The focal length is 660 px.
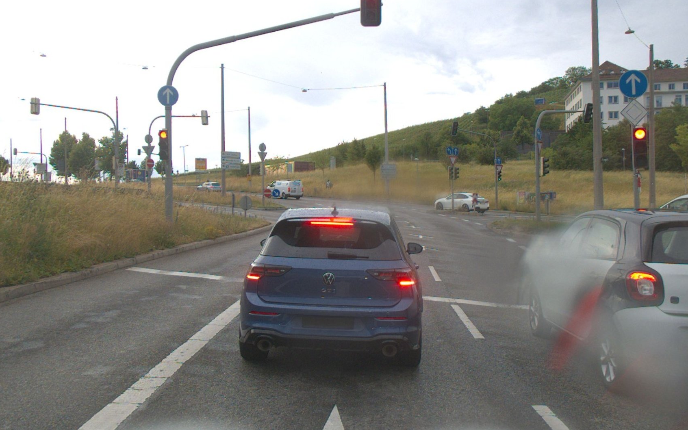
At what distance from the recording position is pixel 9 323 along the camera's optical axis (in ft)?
25.7

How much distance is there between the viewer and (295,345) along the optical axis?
5.66 m

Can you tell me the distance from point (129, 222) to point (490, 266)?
28.9 feet

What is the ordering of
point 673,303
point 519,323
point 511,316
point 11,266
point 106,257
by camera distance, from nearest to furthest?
point 673,303 → point 519,323 → point 511,316 → point 11,266 → point 106,257

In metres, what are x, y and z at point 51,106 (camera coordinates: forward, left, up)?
(41.11, 18.47, 6.53)

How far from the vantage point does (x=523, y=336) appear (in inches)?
313

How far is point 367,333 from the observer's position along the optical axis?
5689 mm

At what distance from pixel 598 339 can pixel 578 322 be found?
71 cm

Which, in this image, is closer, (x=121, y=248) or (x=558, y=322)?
(x=558, y=322)

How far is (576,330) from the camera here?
6.82 m

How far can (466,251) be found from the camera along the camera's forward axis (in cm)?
2062

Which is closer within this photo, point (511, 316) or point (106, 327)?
point (106, 327)

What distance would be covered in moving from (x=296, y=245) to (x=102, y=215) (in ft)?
31.7

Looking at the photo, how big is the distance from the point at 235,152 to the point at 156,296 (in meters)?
50.4

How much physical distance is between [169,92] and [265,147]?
98.1ft

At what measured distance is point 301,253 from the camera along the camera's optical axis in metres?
5.82

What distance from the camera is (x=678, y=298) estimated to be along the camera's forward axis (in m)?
5.35

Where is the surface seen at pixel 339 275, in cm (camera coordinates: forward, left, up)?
(576, 4, -51)

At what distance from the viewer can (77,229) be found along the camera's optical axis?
13.2 metres

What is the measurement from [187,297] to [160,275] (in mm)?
2625

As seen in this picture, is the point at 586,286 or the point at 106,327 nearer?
the point at 586,286

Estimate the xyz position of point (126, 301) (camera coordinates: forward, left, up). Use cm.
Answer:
(967, 322, -122)

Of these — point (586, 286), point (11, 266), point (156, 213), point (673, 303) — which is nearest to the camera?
point (673, 303)
